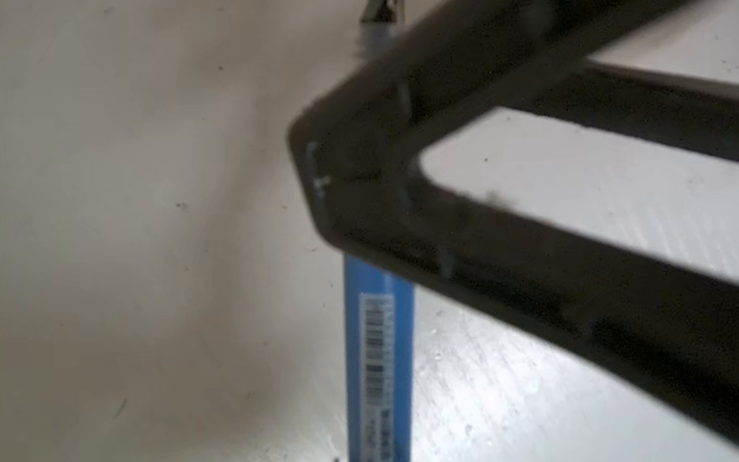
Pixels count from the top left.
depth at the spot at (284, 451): 14.0 centimeters
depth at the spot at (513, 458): 14.9 centimeters
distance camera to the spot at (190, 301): 13.4 centimeters
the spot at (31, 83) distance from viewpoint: 12.7 centimeters
